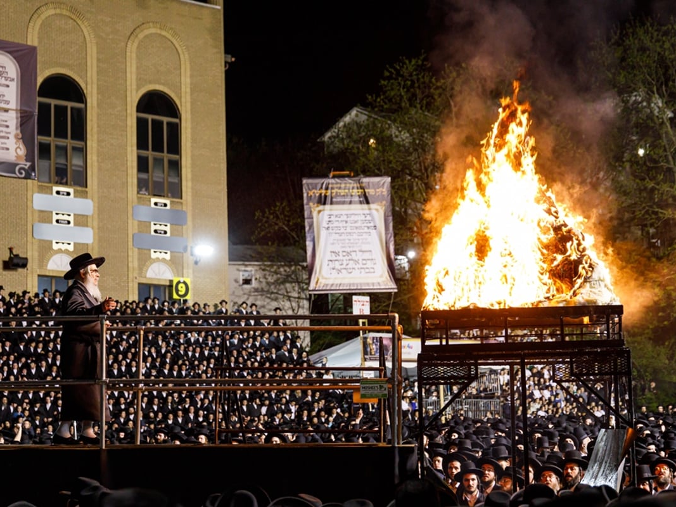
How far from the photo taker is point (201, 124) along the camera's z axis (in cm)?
3555

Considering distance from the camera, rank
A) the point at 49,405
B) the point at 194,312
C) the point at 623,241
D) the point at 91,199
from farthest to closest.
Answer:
the point at 623,241, the point at 91,199, the point at 194,312, the point at 49,405

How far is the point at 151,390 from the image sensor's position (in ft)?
26.6

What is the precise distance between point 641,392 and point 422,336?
29.0 m

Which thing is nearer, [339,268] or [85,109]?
[339,268]

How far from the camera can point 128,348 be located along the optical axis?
2153cm

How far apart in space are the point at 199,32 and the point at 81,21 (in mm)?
4466

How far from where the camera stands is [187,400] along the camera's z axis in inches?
824

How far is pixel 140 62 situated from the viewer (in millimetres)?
34167

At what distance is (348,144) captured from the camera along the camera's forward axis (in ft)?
127

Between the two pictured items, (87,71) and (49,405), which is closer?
(49,405)

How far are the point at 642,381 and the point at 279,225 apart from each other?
16.5 metres

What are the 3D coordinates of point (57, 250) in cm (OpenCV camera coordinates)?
(-893, -11, 3174)

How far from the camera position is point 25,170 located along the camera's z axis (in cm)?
2521

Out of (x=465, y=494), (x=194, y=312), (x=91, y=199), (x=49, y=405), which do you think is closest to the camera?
(x=465, y=494)

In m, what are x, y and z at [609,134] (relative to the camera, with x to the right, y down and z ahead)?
(10.97, -4.81, 40.01)

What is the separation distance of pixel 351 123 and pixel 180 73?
8.79 meters

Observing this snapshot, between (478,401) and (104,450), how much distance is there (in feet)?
64.6

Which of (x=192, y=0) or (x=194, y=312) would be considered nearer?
(x=194, y=312)

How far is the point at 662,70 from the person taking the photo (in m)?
39.7

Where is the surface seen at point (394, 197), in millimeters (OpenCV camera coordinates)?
(2145, -2132, 37698)

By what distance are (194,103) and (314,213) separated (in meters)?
16.0

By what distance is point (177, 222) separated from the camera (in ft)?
113
